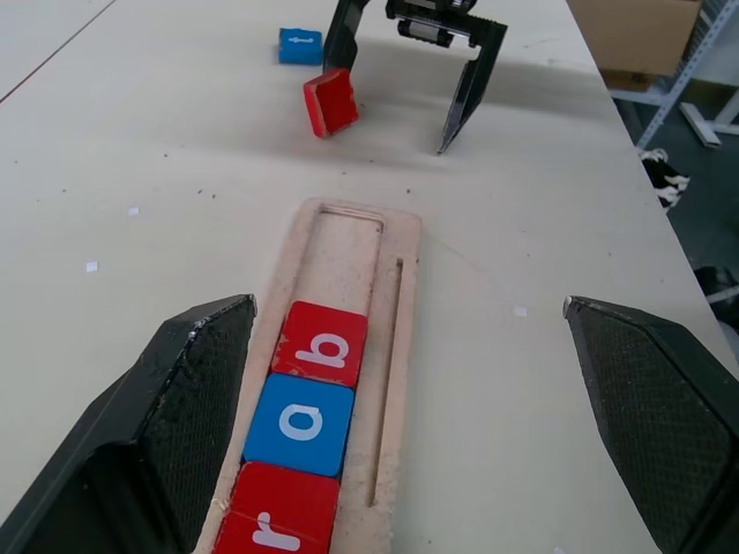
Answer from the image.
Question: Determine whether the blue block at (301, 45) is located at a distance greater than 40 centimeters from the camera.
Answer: no

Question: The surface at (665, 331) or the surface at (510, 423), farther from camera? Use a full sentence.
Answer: Comparing the surface at (665, 331) with the surface at (510, 423), the object at greater depth is the surface at (510, 423).

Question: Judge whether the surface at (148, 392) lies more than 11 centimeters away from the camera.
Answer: no

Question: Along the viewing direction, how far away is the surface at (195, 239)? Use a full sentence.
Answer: The distance from the camera to the surface at (195, 239) is 20.6 centimeters.

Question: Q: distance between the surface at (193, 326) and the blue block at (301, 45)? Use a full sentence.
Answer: The segment joining the surface at (193, 326) and the blue block at (301, 45) has a length of 29.0 centimeters.

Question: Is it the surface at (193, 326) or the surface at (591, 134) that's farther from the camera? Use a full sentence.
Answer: Between the surface at (591, 134) and the surface at (193, 326), the one that lies farther from the camera is the surface at (591, 134).

